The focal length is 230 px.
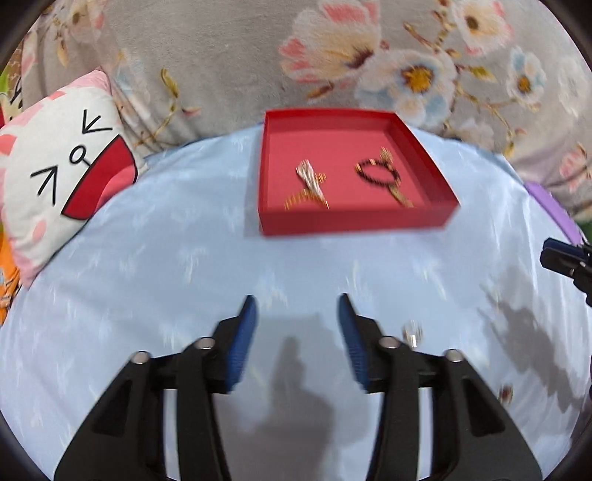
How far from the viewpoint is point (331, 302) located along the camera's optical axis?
198 millimetres

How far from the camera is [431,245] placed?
0.24 metres

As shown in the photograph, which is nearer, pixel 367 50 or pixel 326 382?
pixel 326 382

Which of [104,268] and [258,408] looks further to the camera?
[104,268]

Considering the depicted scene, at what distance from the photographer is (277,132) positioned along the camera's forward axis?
1.272ft

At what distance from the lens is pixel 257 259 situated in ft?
0.77

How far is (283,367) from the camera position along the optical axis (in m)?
0.16

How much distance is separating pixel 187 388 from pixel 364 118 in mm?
447

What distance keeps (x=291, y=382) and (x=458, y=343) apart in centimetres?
15.5

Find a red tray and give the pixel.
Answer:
(355, 222)

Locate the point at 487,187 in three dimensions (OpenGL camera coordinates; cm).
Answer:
(35.2, 9.7, -30.1)

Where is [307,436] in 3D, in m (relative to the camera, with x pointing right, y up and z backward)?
(0.008, -0.138, -0.116)

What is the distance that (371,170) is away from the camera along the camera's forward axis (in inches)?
12.80

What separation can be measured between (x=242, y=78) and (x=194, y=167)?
18.9 cm

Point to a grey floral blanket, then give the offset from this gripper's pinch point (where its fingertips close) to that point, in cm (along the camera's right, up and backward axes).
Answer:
(333, 56), offset (6.4, 35.4, -16.5)

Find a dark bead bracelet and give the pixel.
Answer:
[377, 172]

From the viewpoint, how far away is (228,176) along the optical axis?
1.102 ft

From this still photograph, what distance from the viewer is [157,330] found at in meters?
0.17

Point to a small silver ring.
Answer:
(412, 331)

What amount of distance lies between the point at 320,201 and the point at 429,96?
34.4 cm

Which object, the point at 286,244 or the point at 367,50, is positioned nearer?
the point at 286,244
